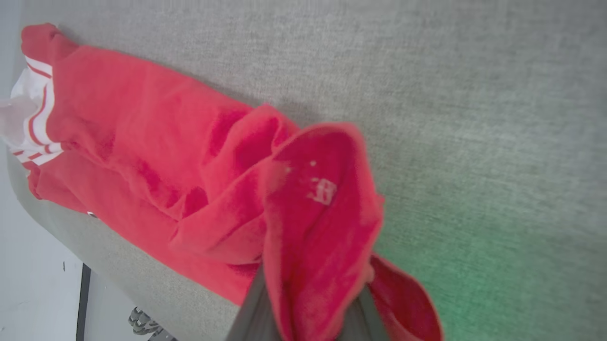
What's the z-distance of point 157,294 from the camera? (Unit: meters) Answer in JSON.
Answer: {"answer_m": 0.178}
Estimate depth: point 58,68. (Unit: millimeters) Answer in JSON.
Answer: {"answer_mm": 177}
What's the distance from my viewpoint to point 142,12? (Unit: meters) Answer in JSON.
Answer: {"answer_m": 0.162}
